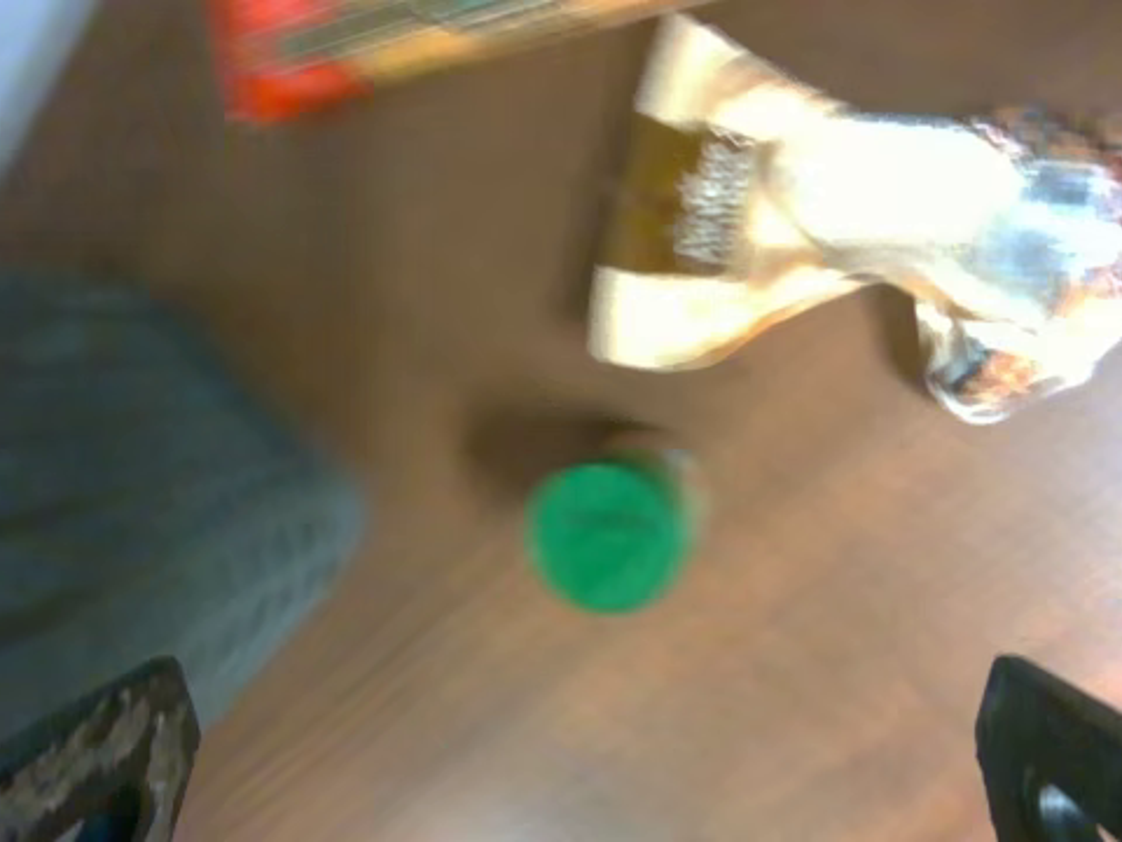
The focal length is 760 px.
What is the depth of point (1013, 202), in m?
0.313
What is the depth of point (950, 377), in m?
0.321
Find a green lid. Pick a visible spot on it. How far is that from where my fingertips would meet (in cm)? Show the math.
Where the fingertips would meet: pixel (590, 697), depth ≈ 9.5 cm
Green lid: pixel (611, 529), depth ≈ 31.6 cm
Forward = object depth - fingertip depth = 31.6 - 9.5 = 22.1 cm
Right of the fingertips ≈ 0.8 cm
Down from the fingertips ≈ 1.1 cm
Total distance = √(forward² + right² + down²) = √(22.1² + 0.8² + 1.1²) = 22.1 cm
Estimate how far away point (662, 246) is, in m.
0.346
